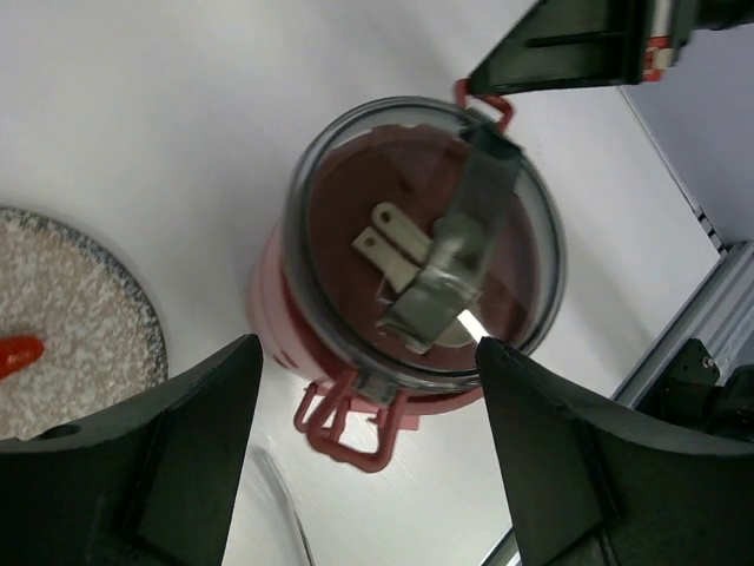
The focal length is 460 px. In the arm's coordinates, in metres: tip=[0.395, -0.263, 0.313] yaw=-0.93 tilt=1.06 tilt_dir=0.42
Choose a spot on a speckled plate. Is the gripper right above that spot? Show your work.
Speckled plate: pixel (68, 295)
Going straight down, the gripper lands at: (329, 348)
Offset right in the picture ≈ -0.153 m
Offset up in the picture ≈ 0.043 m
Picture right, in the arm's axes = (cos(yaw), sin(yaw)) = (cos(-0.93), sin(-0.93)) = (0.598, -0.802)
Picture up, in the arm's axes = (-sin(yaw), cos(yaw)) = (0.802, 0.598)
Move = offset right × picture right + offset up × picture up = -0.153 × (0.598, -0.802) + 0.043 × (0.802, 0.598) = (-0.057, 0.148) m
New position = tip + move = (0.395, -0.263) + (-0.057, 0.148) = (0.338, -0.115) m
Distance to move = √((-0.057)² + 0.148²) = 0.159 m
Lined up (within 0.02 m)? 0.159 ≥ 0.02, so no
